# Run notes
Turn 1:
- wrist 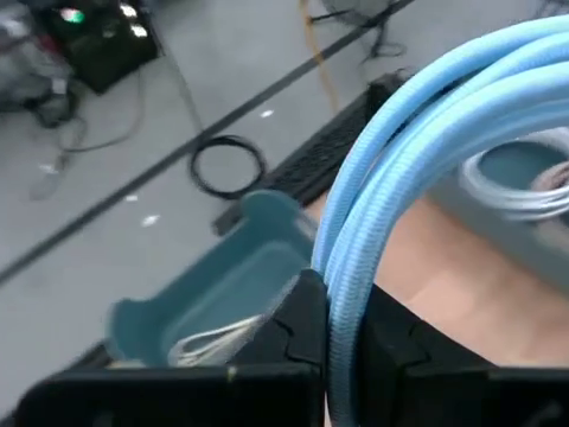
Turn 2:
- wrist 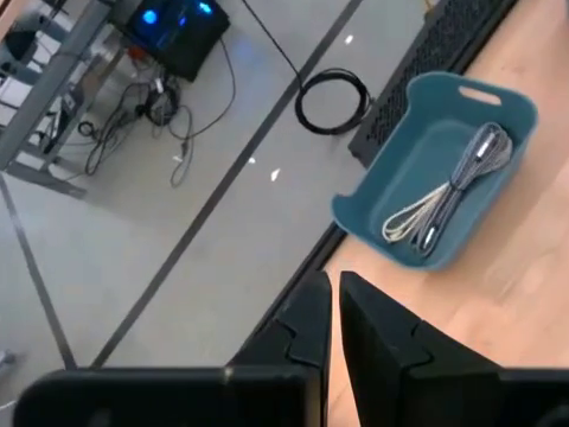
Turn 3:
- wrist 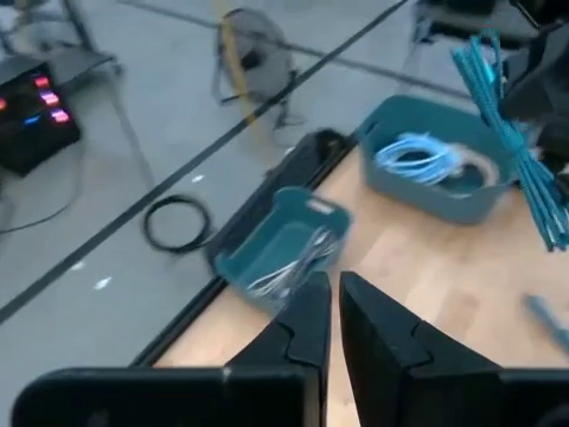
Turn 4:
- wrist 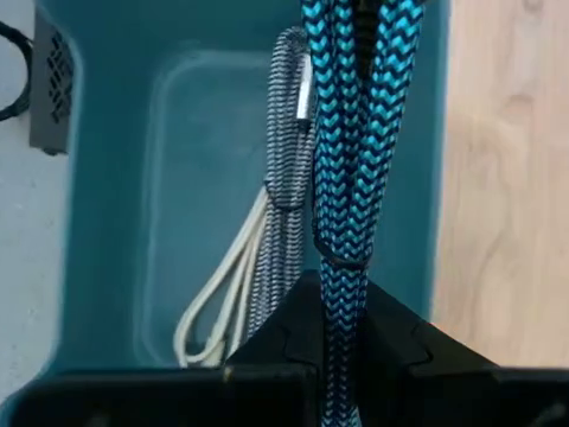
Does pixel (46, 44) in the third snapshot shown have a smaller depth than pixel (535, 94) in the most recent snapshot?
no
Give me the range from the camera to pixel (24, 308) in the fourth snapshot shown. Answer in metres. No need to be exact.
1.1m
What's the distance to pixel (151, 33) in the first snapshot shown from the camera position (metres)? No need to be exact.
2.2m
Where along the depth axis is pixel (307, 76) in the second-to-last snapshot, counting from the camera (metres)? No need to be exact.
2.7m
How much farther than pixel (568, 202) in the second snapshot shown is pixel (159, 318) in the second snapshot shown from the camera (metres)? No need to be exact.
1.4m
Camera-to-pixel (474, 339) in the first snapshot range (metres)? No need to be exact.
0.3m
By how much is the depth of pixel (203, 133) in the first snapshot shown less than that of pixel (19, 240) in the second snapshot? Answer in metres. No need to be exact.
1.0m
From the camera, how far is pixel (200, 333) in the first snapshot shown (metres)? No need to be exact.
0.4m
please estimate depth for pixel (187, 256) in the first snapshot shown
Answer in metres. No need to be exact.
1.5m
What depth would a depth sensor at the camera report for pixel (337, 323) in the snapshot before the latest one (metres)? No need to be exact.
0.6m
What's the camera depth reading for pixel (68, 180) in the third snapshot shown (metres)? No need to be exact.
2.1m
